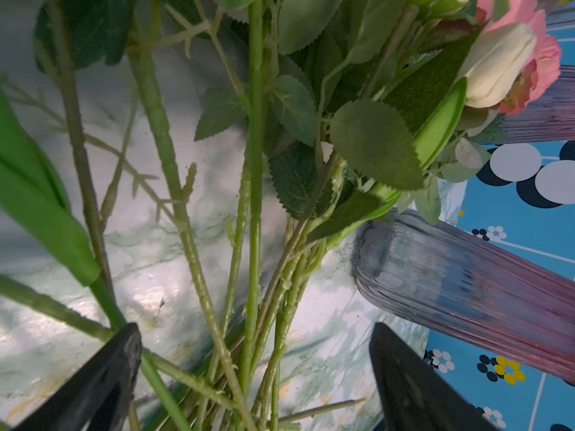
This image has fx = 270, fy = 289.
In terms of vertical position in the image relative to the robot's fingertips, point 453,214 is further up.
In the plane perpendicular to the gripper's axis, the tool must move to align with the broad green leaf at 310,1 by 2.6 cm to the right and 10.2 cm up.
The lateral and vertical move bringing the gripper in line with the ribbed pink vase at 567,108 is 35.9 cm to the right and 2.3 cm up.
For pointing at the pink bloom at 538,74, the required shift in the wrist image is up.
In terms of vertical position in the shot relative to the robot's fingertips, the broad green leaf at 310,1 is further up.
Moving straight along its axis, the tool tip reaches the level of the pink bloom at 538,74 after 18.7 cm.
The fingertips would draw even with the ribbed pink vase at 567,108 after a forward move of 24.4 cm.
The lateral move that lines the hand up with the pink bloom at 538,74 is 25.2 cm to the right.
